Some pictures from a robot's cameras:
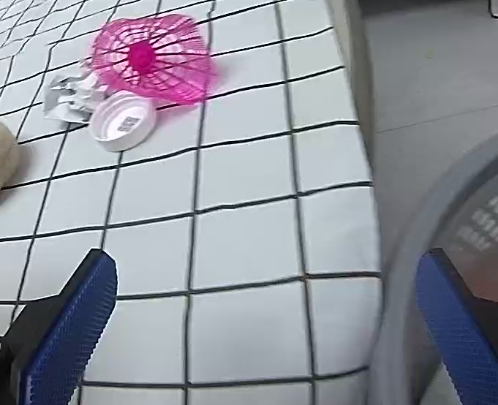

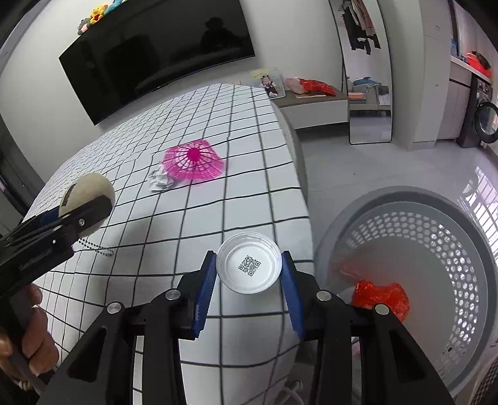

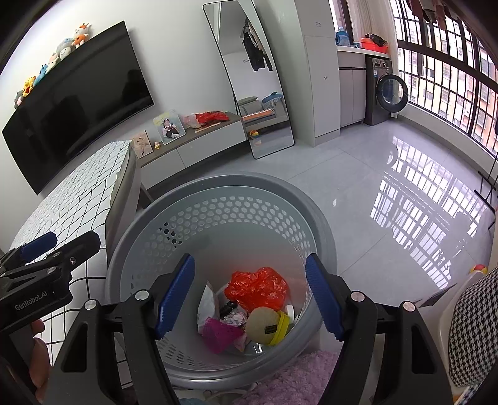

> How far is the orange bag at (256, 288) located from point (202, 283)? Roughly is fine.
Straight line: 115 millimeters.
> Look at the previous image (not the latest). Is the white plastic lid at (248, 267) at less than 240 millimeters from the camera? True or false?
True.
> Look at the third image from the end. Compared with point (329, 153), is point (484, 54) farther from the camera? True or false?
True.
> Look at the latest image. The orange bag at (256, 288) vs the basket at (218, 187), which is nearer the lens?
It's the basket.
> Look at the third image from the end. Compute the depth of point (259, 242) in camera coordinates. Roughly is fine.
About 182 millimeters from the camera.
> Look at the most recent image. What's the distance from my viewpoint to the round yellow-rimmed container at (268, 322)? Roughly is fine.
Looks like 290 millimeters.
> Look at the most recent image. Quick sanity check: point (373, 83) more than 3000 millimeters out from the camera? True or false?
False.
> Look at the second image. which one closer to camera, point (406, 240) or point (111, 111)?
Point (406, 240) is nearer the lens.
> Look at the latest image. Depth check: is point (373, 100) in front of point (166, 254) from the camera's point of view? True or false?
False.
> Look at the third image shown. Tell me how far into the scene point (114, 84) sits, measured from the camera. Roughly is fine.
About 868 millimeters from the camera.
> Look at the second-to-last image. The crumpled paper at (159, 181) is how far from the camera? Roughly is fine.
The depth is 233 millimeters.
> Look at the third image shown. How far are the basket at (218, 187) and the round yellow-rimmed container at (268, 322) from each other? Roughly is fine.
~240 millimeters
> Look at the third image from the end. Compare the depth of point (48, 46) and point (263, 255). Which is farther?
My answer is point (48, 46).
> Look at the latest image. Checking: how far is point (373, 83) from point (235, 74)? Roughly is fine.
1405 millimeters
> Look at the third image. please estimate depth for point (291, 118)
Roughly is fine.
Looks like 1553 millimeters.
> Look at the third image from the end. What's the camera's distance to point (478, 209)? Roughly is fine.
Point (478, 209) sits about 223 millimeters away.
